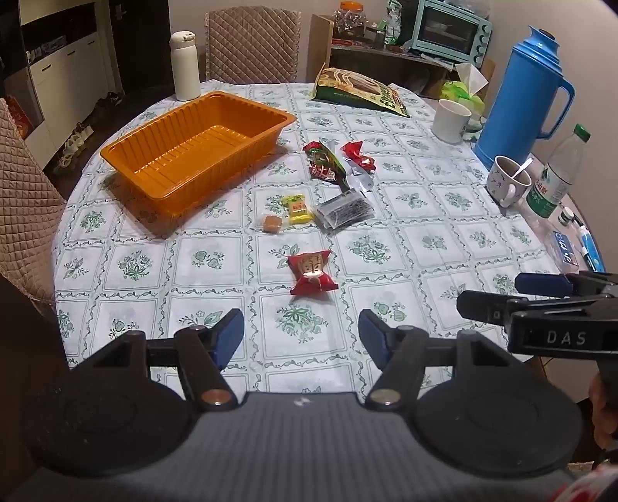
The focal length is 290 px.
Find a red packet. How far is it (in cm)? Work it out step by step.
Pixel: (312, 271)
Opposite edges: (306, 253), (315, 293)
Size in pixels = sqrt((315 - 306)**2 + (293 - 253)**2) = 41 px
Actual size ~ 4.6 cm
Distance = focal length * actual size / size in pixels = 290 * 4.6 / 41 = 32.5 cm
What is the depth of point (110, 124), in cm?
202.1
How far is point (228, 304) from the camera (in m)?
0.301
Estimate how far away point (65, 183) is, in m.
1.519
